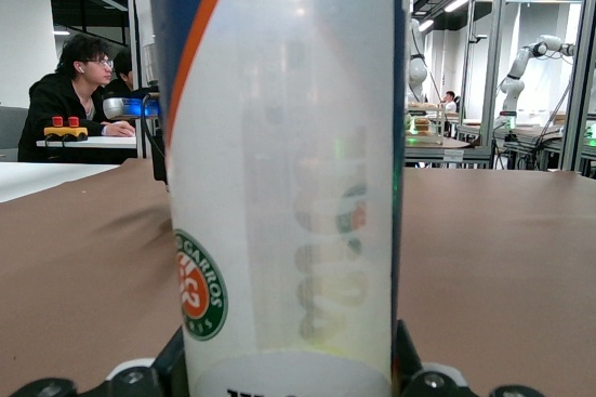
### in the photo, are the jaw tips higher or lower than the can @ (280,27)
Lower

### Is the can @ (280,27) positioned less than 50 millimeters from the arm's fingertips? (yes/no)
No

